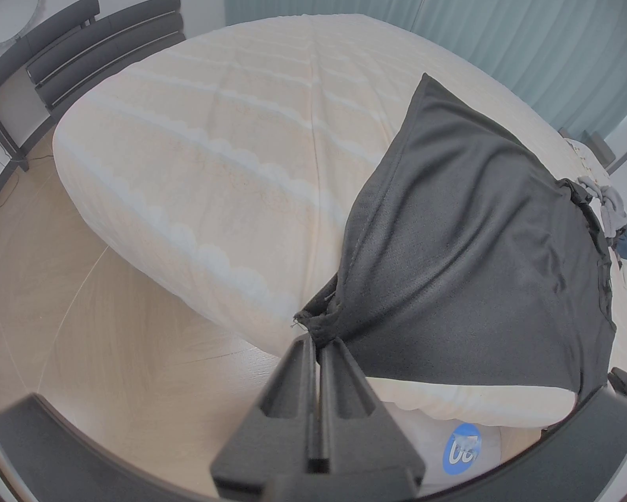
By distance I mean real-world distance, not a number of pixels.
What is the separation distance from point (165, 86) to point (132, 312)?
55.2 cm

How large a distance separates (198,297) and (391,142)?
0.219 meters

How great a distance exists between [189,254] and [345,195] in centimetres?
11.6

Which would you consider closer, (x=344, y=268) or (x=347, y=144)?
(x=344, y=268)

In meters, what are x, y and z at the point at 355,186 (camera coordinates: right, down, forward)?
(0.033, -0.050, 0.152)

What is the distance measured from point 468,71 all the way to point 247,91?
86.8 centimetres

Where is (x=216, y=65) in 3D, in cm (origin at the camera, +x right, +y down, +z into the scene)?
(-14.2, -26.4, 20.7)

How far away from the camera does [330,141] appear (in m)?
0.166

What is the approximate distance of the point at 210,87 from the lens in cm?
18.1

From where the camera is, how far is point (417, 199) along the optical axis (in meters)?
0.140

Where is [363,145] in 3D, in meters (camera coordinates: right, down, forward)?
(0.047, -0.098, 0.172)

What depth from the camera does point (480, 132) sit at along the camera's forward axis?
202mm

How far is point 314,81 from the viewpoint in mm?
204

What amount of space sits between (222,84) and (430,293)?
0.297m

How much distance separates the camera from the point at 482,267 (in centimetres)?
12.8

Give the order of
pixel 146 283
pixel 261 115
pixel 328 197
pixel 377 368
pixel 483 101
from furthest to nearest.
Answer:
pixel 146 283
pixel 483 101
pixel 261 115
pixel 328 197
pixel 377 368

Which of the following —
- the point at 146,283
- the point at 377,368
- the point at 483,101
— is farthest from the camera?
the point at 146,283

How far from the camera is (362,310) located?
111 mm

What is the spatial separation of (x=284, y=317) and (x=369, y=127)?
19.6 centimetres

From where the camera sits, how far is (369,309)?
11.2cm

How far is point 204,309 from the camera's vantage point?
139 millimetres

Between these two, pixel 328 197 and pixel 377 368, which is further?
pixel 328 197

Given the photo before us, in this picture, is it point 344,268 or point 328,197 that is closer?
point 344,268
